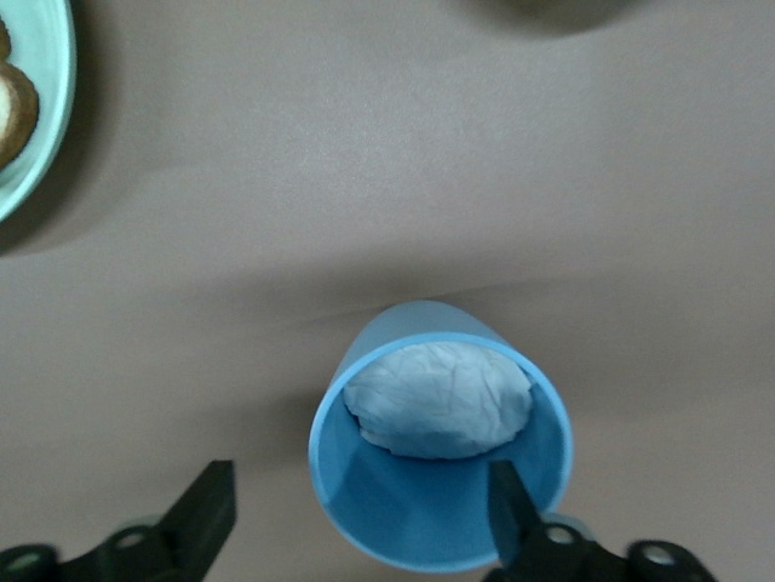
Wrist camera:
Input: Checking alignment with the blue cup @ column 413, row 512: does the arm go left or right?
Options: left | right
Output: right
